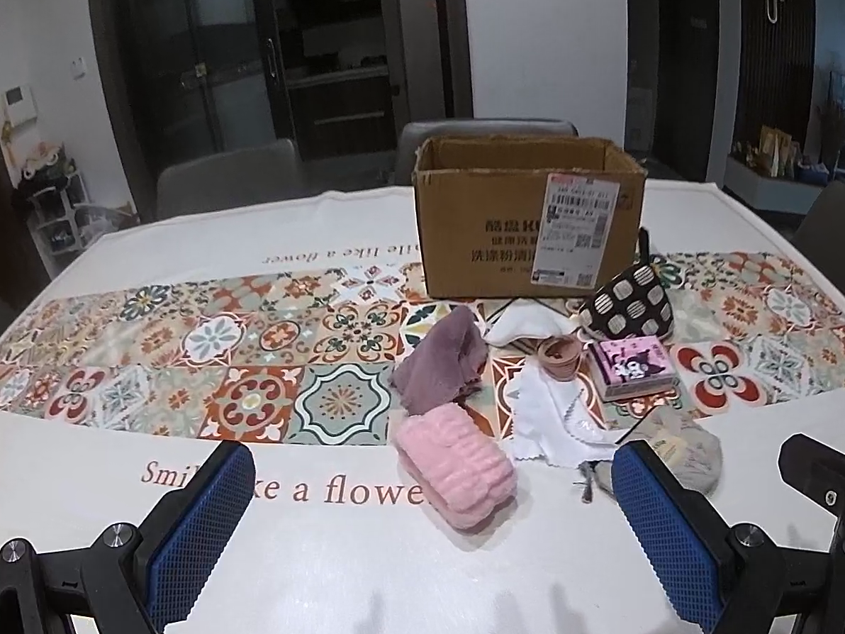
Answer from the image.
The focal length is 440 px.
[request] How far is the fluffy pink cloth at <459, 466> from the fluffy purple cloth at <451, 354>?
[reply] Roughly 5 in in a straight line.
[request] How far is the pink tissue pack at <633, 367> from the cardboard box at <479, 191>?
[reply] Roughly 9 in in a straight line.
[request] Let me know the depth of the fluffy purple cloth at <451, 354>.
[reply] Roughly 14 in.
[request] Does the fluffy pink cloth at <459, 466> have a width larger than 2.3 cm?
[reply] Yep.
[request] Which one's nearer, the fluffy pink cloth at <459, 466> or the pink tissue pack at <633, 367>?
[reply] It looks like the fluffy pink cloth is nearer.
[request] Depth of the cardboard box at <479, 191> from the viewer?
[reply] Looks like 16 in.
